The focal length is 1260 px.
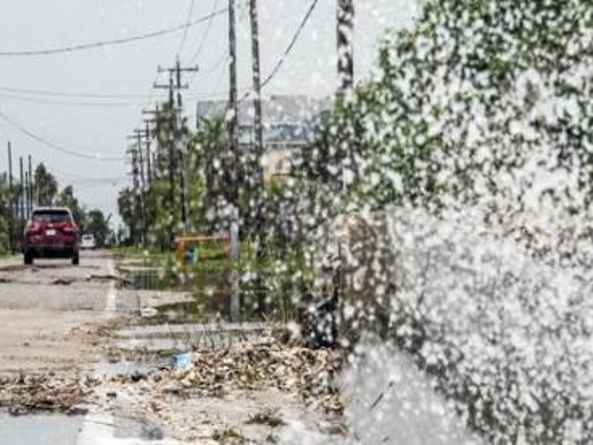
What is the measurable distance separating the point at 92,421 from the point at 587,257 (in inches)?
112

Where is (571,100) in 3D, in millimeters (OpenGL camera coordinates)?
(4418, 1958, -20459)

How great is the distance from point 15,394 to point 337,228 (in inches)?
116

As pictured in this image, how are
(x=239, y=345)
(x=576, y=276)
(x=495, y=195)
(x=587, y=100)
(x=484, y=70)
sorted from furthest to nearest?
(x=484, y=70), (x=587, y=100), (x=495, y=195), (x=239, y=345), (x=576, y=276)

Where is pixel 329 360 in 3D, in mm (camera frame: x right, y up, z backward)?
(205, -859, -7869)

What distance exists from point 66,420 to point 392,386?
1.68 m

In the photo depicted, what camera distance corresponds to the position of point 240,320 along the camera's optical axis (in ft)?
41.7

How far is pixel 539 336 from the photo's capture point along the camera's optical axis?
21.6ft

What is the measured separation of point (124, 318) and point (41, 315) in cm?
101

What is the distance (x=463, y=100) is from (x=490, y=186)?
7.55 meters

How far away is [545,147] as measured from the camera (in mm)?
20239

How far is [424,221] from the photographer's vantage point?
767cm

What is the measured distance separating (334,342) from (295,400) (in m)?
1.68

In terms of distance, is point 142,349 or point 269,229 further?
point 269,229

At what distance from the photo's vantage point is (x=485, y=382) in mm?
6120

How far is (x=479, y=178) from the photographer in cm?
1916

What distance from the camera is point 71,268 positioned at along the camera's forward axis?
112 feet

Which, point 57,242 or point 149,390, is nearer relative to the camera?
point 149,390

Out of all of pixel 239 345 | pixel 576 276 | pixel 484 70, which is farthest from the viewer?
pixel 484 70

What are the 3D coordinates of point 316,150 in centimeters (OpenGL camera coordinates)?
(109, 391, -6878)

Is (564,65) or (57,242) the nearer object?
(564,65)

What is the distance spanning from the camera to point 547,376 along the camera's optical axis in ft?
19.6

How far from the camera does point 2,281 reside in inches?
947
